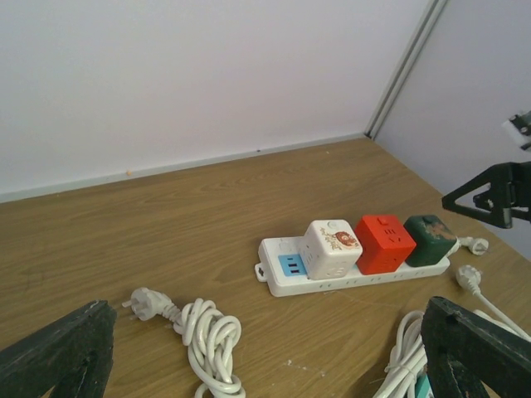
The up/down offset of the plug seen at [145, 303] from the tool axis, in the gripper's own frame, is 17 cm down.
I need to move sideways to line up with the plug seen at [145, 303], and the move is 13 cm to the left.
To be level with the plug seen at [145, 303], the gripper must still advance 19 cm.
